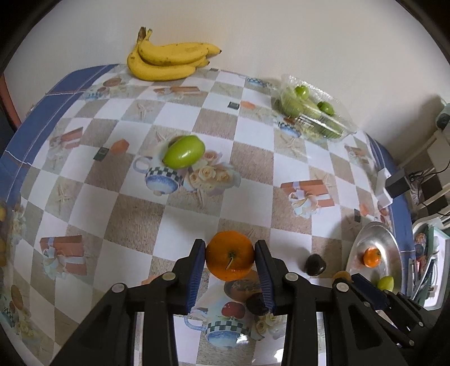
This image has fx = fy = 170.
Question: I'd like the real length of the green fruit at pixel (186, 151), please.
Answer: ~5.1 cm.

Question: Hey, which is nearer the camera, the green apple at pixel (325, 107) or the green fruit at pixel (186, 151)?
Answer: The green fruit.

